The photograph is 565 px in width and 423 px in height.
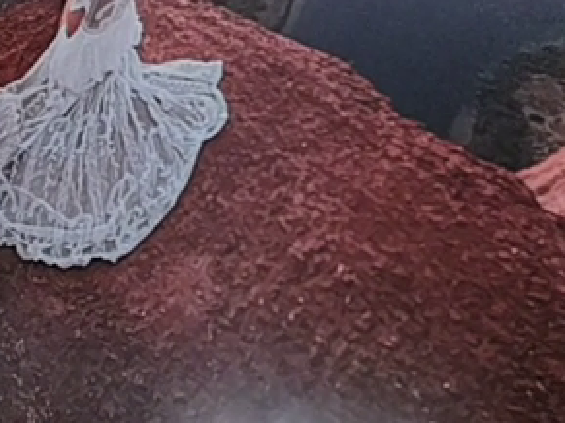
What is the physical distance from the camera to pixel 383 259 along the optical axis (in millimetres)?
111

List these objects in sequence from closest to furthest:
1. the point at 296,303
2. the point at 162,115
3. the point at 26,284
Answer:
the point at 296,303 < the point at 162,115 < the point at 26,284

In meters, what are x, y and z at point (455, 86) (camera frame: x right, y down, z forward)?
(0.028, -0.021, 0.107)

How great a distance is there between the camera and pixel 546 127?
9.7 cm

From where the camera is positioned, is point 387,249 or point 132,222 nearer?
point 387,249

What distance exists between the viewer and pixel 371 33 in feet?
0.388

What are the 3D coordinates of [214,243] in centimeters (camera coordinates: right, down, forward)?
(-1.4, 0.6, 13.3)

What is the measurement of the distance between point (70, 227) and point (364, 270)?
0.083 m

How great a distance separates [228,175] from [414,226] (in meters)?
0.042

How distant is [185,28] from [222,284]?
0.195ft

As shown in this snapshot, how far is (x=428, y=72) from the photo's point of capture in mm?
111

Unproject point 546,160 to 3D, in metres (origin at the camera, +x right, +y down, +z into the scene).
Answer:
(0.040, -0.009, 0.097)

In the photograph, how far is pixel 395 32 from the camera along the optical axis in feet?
0.379

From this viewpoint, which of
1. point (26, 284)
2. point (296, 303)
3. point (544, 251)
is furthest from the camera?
point (26, 284)

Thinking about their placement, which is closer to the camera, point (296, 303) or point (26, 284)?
point (296, 303)

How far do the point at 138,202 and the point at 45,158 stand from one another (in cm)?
4.2

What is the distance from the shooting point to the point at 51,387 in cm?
16.0

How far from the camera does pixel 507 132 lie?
0.101 m

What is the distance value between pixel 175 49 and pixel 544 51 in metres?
0.083

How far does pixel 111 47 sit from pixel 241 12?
0.042 metres

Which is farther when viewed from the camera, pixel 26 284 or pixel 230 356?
pixel 26 284

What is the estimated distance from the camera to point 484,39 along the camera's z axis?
0.346 ft

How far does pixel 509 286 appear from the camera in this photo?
97mm
